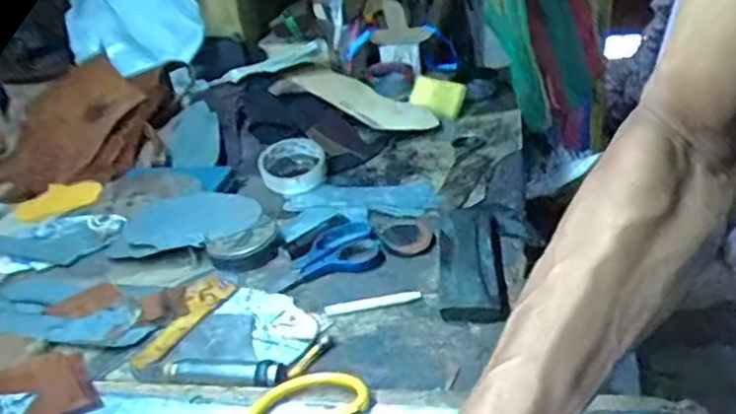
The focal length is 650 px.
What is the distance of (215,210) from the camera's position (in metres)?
0.716

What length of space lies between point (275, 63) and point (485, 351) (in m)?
0.609

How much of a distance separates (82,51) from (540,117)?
73.1cm

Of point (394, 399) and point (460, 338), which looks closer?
point (394, 399)

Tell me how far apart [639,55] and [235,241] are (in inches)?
90.39

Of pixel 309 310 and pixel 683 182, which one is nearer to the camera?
pixel 683 182

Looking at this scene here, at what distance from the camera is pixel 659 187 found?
1.109 ft

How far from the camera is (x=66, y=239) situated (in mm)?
759

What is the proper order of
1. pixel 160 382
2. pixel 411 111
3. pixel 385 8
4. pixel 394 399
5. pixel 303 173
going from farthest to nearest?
pixel 385 8 → pixel 411 111 → pixel 303 173 → pixel 160 382 → pixel 394 399

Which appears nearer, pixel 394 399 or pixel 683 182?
pixel 683 182

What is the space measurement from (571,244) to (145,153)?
71.3 cm

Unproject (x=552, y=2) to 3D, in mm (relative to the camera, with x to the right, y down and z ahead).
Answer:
(279, -310, 978)

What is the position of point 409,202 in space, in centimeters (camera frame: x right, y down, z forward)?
(4.9, -0.5, 76.3)

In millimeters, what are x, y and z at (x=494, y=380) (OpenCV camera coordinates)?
(61, 84, 311)

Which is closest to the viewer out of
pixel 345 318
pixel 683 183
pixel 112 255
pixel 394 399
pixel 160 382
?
pixel 683 183

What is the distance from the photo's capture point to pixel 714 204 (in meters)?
0.349

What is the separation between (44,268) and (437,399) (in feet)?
1.636

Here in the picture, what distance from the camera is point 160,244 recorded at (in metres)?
0.695

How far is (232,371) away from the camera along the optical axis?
0.515 m

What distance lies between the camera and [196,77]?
104.8 cm

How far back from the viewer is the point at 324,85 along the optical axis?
95.2cm

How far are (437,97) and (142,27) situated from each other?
1.656ft

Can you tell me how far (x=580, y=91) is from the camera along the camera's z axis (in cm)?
105.4
